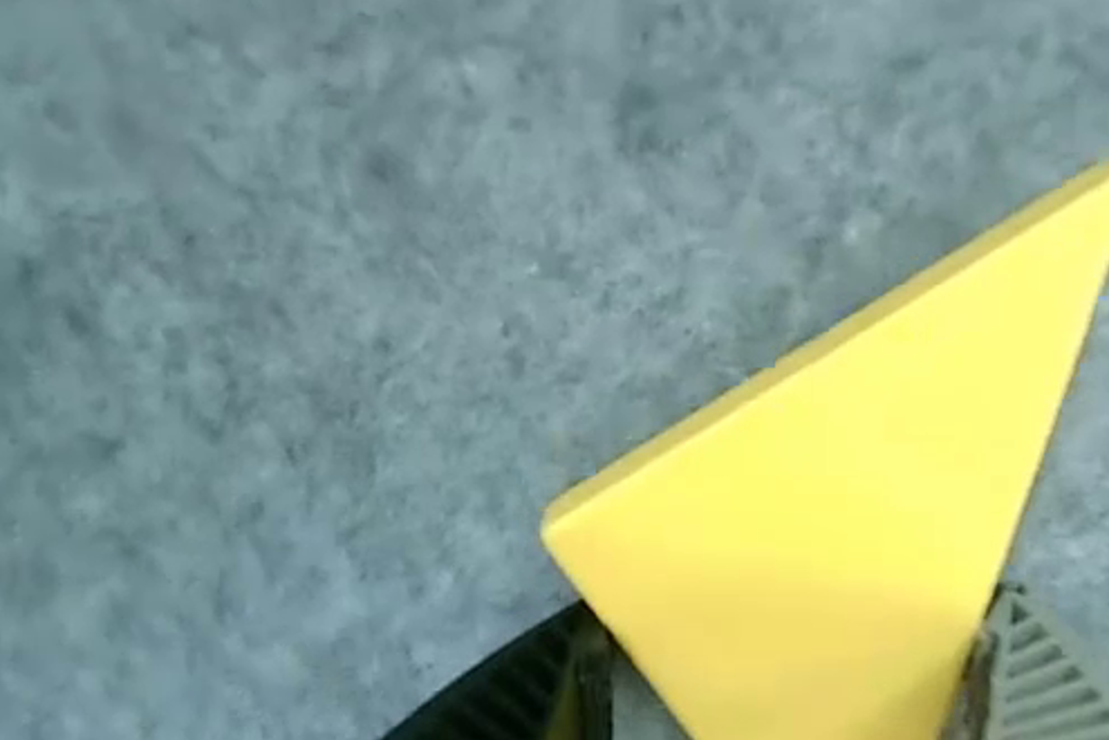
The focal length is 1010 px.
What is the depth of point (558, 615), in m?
0.118
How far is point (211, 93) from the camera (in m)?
0.101
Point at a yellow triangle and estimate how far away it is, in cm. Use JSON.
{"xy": [789, 559], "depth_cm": 10.9}
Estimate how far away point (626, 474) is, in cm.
10.6
